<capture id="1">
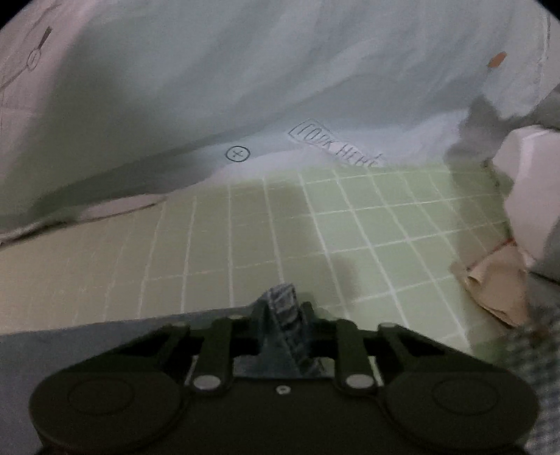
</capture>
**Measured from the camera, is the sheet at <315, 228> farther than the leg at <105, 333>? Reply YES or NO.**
YES.

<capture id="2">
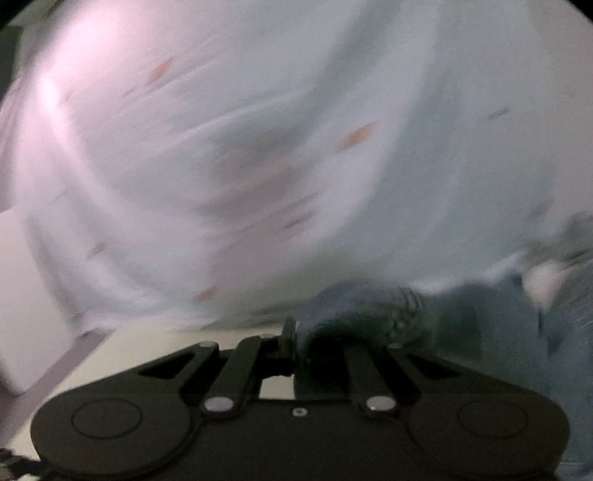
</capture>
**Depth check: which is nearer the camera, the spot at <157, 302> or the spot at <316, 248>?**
spot at <316, 248>

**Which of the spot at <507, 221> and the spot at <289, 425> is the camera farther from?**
spot at <507, 221>

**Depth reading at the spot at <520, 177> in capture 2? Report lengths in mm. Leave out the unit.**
457

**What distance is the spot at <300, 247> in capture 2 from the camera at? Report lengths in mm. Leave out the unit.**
558

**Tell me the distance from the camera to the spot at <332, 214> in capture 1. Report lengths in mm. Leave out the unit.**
232

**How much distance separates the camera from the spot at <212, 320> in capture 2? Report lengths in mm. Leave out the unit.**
668

